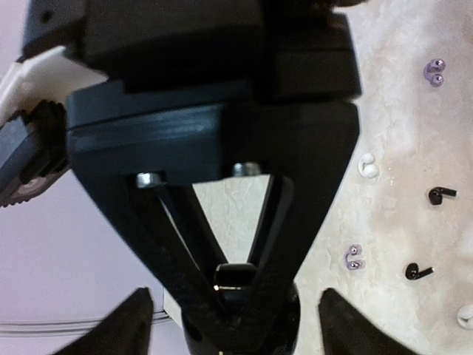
[INFO] lateral move to align with the black earbud @ (436,195): Right by 0.199 m.
[INFO] fingertips to the black earbud @ (436,195) along approach axis: 0.105 m.
